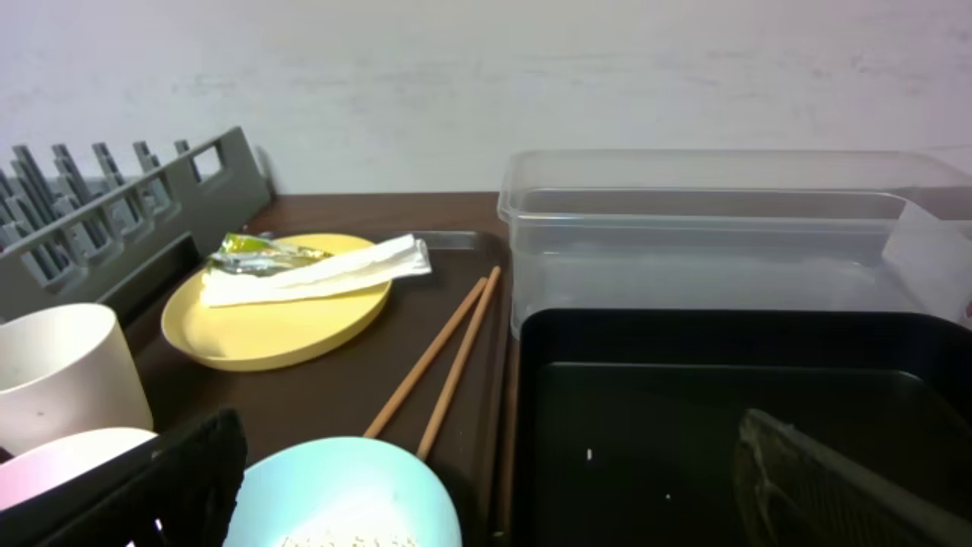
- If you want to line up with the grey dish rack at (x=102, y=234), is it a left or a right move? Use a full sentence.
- Compared with the jaws, the grey dish rack is off to the left.
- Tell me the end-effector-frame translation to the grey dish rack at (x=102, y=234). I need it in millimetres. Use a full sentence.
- Measured from the fingertips in the tool frame, the grey dish rack at (x=102, y=234) lies 310 mm left, 66 mm down and 298 mm forward.
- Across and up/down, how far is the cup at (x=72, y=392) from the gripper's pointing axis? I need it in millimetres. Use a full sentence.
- Aligning the claw with the cup at (x=72, y=392) in gripper coordinates takes 207 mm left and 86 mm down.
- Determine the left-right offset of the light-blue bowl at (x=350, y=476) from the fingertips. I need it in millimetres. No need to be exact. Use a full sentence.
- Measured sideways from the fingers, the position of the light-blue bowl is 64 mm left.
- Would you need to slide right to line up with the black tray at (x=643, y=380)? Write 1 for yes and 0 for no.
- 1
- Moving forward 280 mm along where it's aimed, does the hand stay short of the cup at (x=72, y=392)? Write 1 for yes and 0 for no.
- 0
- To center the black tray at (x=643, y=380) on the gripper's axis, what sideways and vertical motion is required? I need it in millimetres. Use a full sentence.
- Aligning the claw with the black tray at (x=643, y=380) in the end effector's frame takes 107 mm right and 132 mm down.
